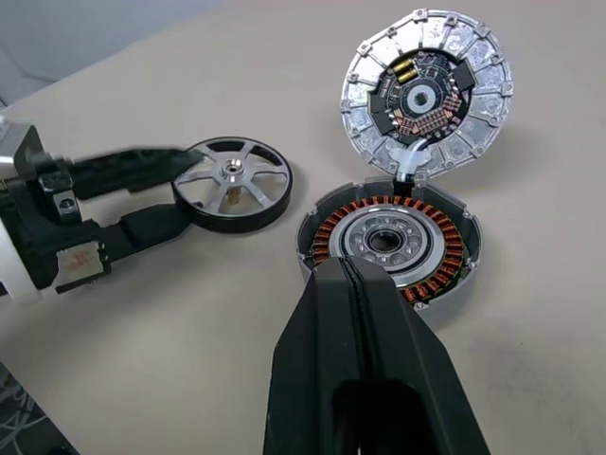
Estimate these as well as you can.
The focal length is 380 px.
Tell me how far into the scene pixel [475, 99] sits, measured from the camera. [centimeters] It's 20.1cm away.
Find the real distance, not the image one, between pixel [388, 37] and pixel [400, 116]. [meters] It's about 0.044m.
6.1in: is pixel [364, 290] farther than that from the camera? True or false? False
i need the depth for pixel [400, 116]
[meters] Pixel [400, 116] sits about 0.218m away.
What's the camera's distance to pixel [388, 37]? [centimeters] I'd say 21.0cm.
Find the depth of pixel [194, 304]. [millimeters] The depth is 217mm.
